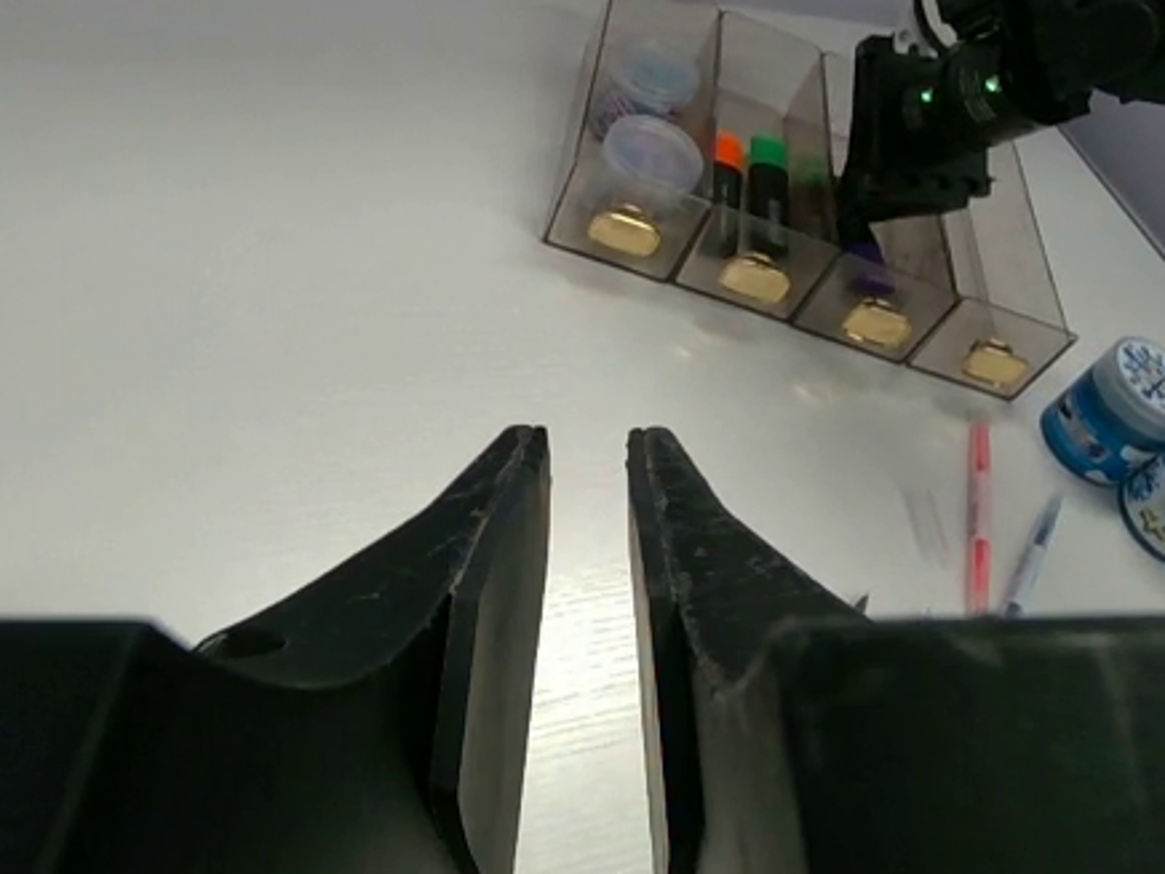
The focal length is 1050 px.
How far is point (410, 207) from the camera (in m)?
0.57
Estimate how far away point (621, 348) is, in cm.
56.4
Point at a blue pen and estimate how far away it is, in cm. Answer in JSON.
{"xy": [1024, 581], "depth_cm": 55.7}
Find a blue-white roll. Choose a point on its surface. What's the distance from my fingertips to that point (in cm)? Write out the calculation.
Where the fingertips would meet: at (583, 444), depth ≈ 14.9 cm
Blue-white roll: at (1136, 402), depth ≈ 58.9 cm
Forward = object depth - fingertip depth = 58.9 - 14.9 = 44.0 cm
Right of the fingertips ≈ 29.6 cm
Down from the fingertips ≈ 2.4 cm
Distance = √(forward² + right² + down²) = √(44.0² + 29.6² + 2.4²) = 53.1 cm
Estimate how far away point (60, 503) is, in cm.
40.1
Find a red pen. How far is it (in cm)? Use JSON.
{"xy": [981, 428], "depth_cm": 62.4}
